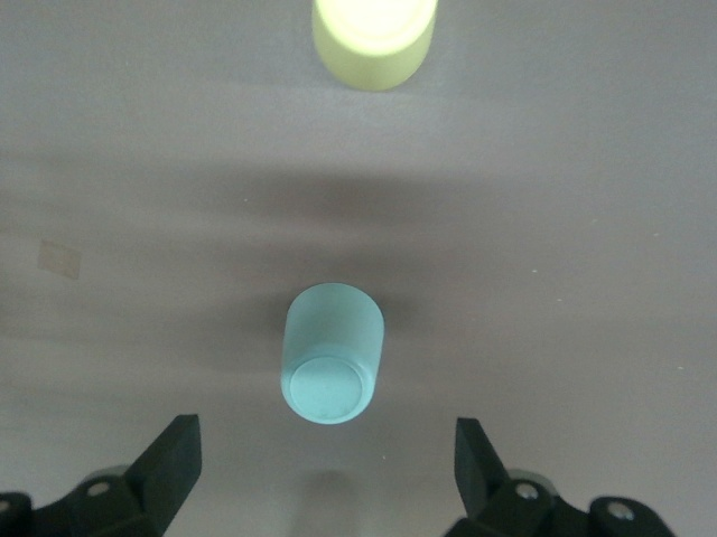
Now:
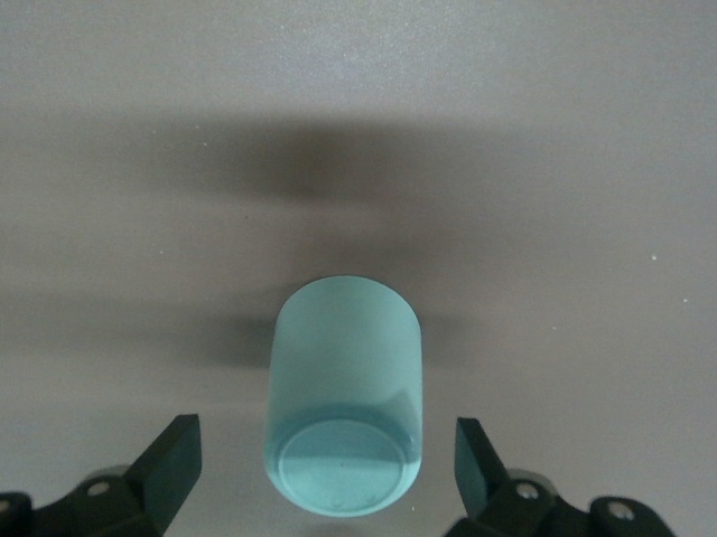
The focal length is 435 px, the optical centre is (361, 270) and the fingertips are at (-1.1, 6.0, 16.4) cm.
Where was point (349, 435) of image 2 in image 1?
[330, 367]
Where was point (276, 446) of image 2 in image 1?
[289, 375]
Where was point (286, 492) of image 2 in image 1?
[293, 405]
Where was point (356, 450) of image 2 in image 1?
[335, 377]
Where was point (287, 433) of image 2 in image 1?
[295, 365]
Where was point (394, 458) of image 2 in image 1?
[357, 382]
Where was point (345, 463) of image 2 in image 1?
[328, 386]
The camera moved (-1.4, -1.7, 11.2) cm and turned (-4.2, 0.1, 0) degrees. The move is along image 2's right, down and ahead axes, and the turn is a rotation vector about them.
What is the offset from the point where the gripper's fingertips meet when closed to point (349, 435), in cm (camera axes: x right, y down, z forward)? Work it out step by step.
In image 1: (330, 367)
Lens distortion: small
Without the rotation = (330, 367) rotated by (4.2, -0.1, 0) degrees = (330, 334)
Disparity in y = 334 − 435 = -101 px
Pixels from centre = 334 − 270 = 64 px
Depth = (focal length × move down − pixels from centre × move ahead) ÷ disparity = (435 × (-1.7) − 64 × 11.2) ÷ (-101) = (-739.5 − 716.8) ÷ (-101) = -1456.3 ÷ (-101) = 14.4 cm
Right of the camera = (x − centre x) × depth ÷ focal length = (349 − 361) × 14.4 ÷ 435 = -0.4 cm
Down from the camera = (y − centre y) × depth ÷ focal length = (435 − 270) × 14.4 ÷ 435 = 5.5 cm
From the fingertips = (right, down, depth) − fingertips = (-0.4, 5.5, 14.4) − (-1.1, 6.0, 16.4) = (0.7, -0.5, -2.0) cm
Between the fingers? yes
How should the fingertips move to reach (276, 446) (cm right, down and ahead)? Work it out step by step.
In image 1: (289, 375)
Lens distortion: small
Without the rotation = (289, 375) rotated by (4.2, -0.1, 0) degrees = (289, 342)
Disparity in y = 342 − 446 = -104 px
Pixels from centre = 342 − 270 = 72 px
Depth = (focal length × move down − pixels from centre × move ahead) ÷ disparity = (435 × (-1.7) − 72 × 11.2) ÷ (-104) = (-739.5 − 806.4) ÷ (-104) = -1545.9 ÷ (-104) = 14.9 cm
Right of the camera = (x − centre x) × depth ÷ focal length = (276 − 361) × 14.9 ÷ 435 = -2.9 cm
Down from the camera = (y − centre y) × depth ÷ focal length = (446 − 270) × 14.9 ÷ 435 = 6.0 cm
From the fingertips = (right, down, depth) − fingertips = (-2.9, 6.0, 14.9) − (-1.1, 6.0, 16.4) = (-1.8, 0.0, -1.5) cm
Between the fingers? yes
